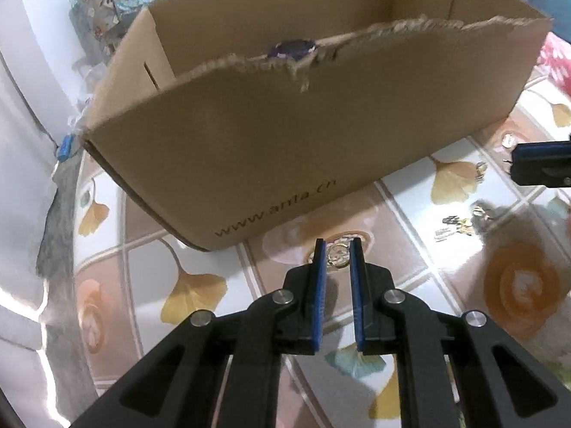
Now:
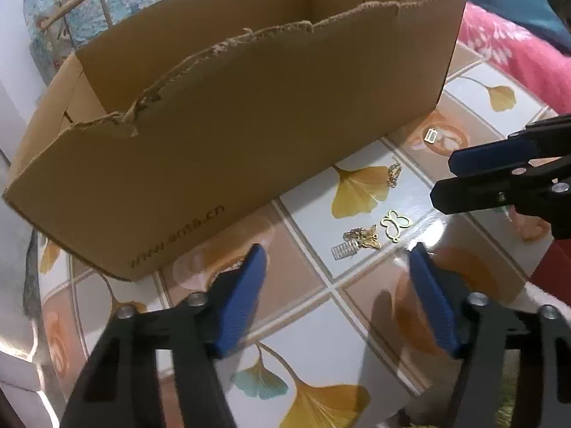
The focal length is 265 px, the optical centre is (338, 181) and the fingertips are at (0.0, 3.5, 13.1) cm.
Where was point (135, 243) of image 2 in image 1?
[231, 210]
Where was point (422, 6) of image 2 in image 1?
[526, 27]
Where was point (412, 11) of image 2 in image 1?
[520, 30]
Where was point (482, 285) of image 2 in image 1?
[550, 279]
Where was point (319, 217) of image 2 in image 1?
[420, 202]
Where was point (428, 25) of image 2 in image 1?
[524, 42]
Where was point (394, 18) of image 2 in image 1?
[508, 34]
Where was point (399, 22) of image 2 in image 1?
[509, 37]
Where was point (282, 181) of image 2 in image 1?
[387, 164]
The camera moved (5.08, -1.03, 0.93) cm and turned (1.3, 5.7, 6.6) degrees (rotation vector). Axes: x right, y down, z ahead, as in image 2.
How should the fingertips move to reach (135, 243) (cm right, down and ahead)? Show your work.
Match in image 1: (231, 210)
Lens distortion: too large to triangulate
Depth: about 11.3 cm
Right of the camera: about -11.3 cm
Down from the camera: about 3.5 cm
Offset = (right, down, depth) - fingertips = (-11.3, 3.5, 11.3) - (0.0, 3.5, 13.1) = (-11.3, 0.0, -1.8) cm
Between the fingers? no
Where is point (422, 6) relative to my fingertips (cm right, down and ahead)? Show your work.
Match in image 1: (526, 27)
Lens distortion: too large to triangulate
Depth: about 12.6 cm
Right of the camera: about 4.9 cm
Down from the camera: about -10.4 cm
Offset = (right, down, depth) - fingertips = (4.9, -10.4, 12.6) - (0.0, 3.5, 13.1) = (4.9, -13.9, -0.5) cm
Between the fingers? no
